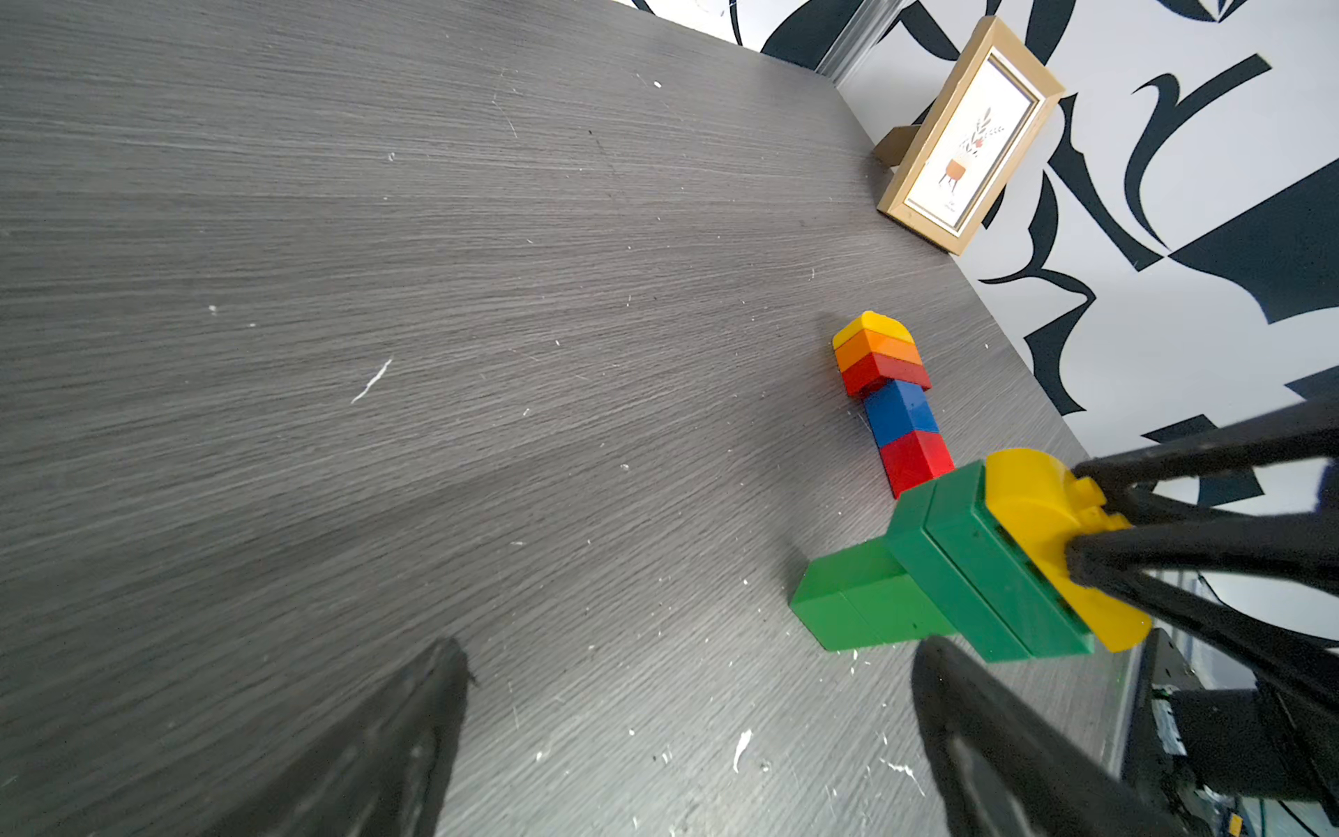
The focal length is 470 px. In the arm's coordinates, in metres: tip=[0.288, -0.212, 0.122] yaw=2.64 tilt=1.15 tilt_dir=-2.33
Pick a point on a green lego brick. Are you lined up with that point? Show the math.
Green lego brick: pixel (964, 530)
Going straight down, the gripper lands at: (539, 703)
Gap right in the picture ≈ 0.115 m
Gap up in the picture ≈ 0.047 m
Picture right, in the arm's axes = (cos(yaw), sin(yaw)) = (cos(2.64), sin(2.64)) = (-0.877, 0.481)
Picture up, in the arm's axes = (-sin(yaw), cos(yaw)) = (-0.481, -0.877)
Move = gap right * picture right + gap up * picture up = 0.115 * (-0.877, 0.481) + 0.047 * (-0.481, -0.877) = (-0.123, 0.014) m
New position = tip + move = (0.288, -0.212) + (-0.123, 0.014) = (0.165, -0.198) m
Length of the move = sqrt((-0.123)^2 + 0.014^2) = 0.124 m
Lined up (within 0.02 m)? 0.124 >= 0.02, so no
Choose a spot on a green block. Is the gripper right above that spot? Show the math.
Green block: pixel (858, 602)
Going straight down, the gripper lands at: (539, 703)
Gap right in the picture ≈ 0.128 m
Gap up in the picture ≈ 0.038 m
Picture right, in the arm's axes = (cos(yaw), sin(yaw)) = (cos(2.64), sin(2.64)) = (-0.877, 0.481)
Picture up, in the arm's axes = (-sin(yaw), cos(yaw)) = (-0.481, -0.877)
Move = gap right * picture right + gap up * picture up = 0.128 * (-0.877, 0.481) + 0.038 * (-0.481, -0.877) = (-0.131, 0.028) m
New position = tip + move = (0.288, -0.212) + (-0.131, 0.028) = (0.157, -0.184) m
Length of the move = sqrt((-0.131)^2 + 0.028^2) = 0.134 m
Lined up (within 0.02 m)? 0.134 >= 0.02, so no
